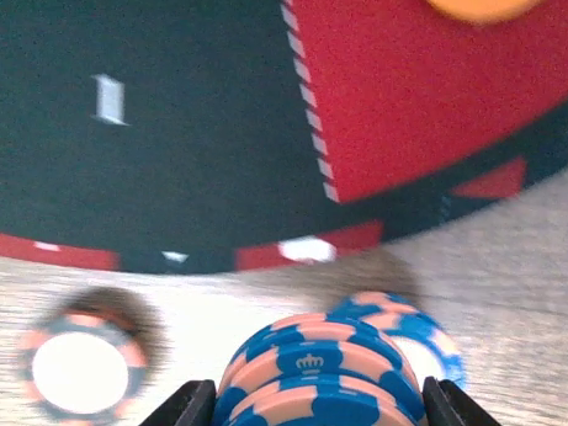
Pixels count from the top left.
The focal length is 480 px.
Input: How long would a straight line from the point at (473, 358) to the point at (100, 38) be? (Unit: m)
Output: 0.157 metres
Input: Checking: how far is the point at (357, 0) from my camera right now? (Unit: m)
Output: 0.142 metres
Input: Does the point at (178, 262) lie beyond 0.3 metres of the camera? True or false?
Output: false
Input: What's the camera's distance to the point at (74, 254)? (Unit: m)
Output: 0.159 metres
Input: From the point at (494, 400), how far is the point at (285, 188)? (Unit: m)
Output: 0.102 metres
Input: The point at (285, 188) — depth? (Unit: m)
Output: 0.151 metres
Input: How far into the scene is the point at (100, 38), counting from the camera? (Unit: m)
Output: 0.149 metres
